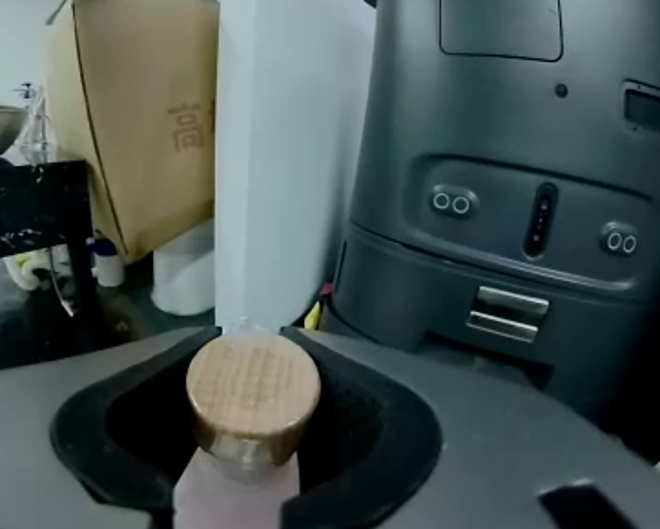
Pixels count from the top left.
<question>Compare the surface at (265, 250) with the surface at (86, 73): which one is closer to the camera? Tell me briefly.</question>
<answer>The surface at (86, 73) is nearer.</answer>
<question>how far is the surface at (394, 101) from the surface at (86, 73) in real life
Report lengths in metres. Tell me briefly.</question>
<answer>roughly 0.471 meters</answer>
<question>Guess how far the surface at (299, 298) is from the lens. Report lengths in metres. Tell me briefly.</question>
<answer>Roughly 0.759 meters.</answer>
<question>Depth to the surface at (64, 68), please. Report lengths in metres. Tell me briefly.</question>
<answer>0.246 meters, roughly.</answer>
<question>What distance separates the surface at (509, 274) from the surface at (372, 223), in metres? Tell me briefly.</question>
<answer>About 0.212 meters, straight-line.</answer>
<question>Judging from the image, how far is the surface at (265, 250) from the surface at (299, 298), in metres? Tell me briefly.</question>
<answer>I get 0.248 meters.</answer>
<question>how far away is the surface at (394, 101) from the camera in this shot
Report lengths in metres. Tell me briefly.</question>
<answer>I'd estimate 0.372 meters.</answer>
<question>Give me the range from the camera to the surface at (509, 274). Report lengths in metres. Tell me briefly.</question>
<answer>Estimated at 0.368 meters.</answer>
